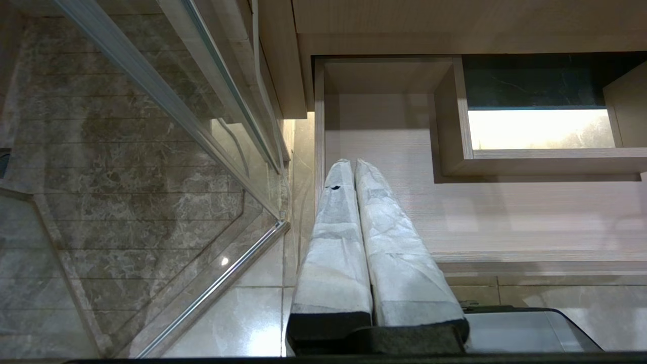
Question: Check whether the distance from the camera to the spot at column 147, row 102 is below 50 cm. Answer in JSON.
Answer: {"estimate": false}

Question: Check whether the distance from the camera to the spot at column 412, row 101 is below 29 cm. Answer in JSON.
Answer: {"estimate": false}

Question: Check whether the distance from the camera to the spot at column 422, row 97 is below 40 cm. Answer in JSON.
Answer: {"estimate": false}

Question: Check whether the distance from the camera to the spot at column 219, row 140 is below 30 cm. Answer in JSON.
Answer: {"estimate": false}

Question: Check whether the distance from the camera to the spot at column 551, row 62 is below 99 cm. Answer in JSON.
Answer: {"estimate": true}

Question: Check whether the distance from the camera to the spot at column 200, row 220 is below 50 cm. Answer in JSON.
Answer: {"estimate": false}

